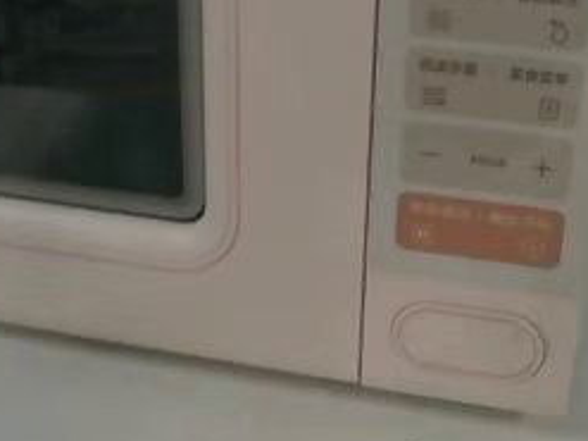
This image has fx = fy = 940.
Measured end to end, the button at (463,342) is approximately 5.9cm.
In camera coordinates, the button at (463,342) has a depth of 35.3cm.
